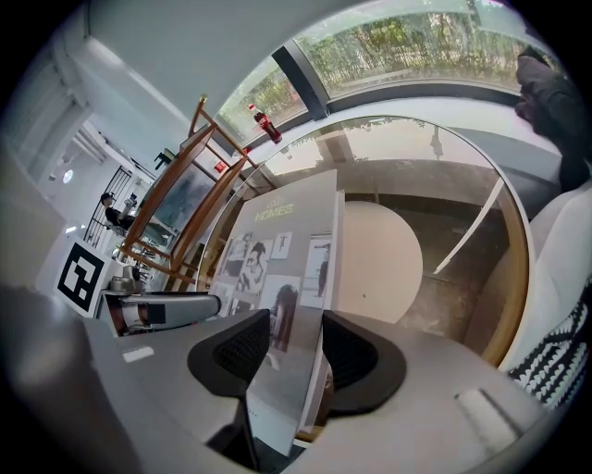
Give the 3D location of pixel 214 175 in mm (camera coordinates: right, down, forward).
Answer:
(-694, -559, 1031)

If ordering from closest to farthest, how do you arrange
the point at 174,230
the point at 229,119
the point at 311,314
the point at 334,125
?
the point at 311,314, the point at 334,125, the point at 229,119, the point at 174,230

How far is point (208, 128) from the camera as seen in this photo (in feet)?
1.522

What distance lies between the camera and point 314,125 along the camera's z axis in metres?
0.543

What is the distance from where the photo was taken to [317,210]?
0.409ft

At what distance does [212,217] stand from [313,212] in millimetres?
592

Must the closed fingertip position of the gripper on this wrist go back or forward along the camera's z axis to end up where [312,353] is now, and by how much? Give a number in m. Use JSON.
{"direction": "back", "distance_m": 0.021}

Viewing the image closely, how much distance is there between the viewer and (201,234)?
55.0cm

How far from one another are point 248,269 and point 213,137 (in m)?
1.361

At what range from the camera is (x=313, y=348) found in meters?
0.086

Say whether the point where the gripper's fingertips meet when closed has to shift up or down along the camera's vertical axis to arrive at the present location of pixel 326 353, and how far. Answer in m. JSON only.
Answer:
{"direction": "down", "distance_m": 0.024}

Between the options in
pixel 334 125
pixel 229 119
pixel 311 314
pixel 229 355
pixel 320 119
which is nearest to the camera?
pixel 229 355

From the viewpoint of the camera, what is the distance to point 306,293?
104mm

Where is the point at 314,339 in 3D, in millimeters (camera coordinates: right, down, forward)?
(14, 71, 89)

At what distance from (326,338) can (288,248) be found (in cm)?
7.6

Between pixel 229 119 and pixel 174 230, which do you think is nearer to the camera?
pixel 229 119

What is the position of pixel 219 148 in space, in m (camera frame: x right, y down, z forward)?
(-0.663, -0.806, 1.003)

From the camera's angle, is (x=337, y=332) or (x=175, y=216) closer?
(x=337, y=332)

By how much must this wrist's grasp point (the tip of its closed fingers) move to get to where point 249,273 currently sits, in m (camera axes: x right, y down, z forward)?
(-0.038, -0.022, 0.024)

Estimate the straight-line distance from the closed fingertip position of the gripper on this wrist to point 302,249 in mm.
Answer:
49

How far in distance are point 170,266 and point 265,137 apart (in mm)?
956

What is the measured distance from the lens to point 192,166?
904 millimetres

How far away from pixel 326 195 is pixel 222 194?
1.970 feet

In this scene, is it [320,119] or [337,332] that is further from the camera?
[320,119]

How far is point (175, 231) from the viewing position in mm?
973

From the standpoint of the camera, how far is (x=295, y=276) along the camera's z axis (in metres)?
0.111

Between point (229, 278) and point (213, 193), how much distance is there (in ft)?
2.612
